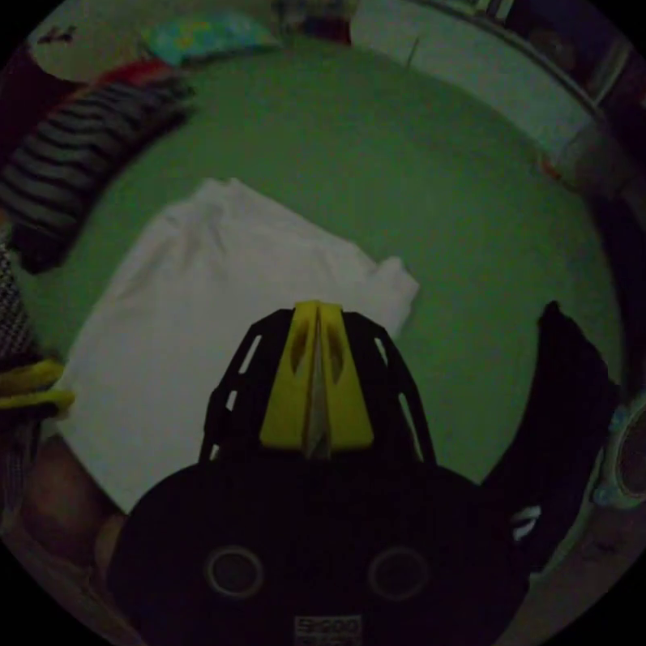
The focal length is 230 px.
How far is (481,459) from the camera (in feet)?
0.687

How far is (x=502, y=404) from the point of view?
0.742ft

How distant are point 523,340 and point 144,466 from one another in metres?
0.508

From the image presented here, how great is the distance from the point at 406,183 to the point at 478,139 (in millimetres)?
444

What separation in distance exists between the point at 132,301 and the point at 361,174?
0.353 metres

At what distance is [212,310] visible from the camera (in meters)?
0.225

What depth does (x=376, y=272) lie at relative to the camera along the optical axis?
0.822 feet

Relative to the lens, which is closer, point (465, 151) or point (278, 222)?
point (278, 222)

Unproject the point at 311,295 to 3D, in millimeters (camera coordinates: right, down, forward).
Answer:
(-12, -29, 239)

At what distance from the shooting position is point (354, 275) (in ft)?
0.812

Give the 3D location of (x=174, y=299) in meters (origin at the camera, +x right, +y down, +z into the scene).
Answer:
(-0.166, -0.025, 0.222)

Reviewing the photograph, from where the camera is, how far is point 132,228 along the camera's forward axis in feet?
0.759

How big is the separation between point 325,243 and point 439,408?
0.226 meters

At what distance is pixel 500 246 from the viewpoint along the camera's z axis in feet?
0.955

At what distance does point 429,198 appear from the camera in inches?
11.67

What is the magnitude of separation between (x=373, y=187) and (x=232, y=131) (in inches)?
10.79

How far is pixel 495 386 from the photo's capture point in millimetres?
231

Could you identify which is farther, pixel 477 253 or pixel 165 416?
pixel 477 253

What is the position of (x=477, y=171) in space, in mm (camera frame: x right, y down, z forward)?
(327, -317, 350)

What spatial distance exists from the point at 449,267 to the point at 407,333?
114 mm
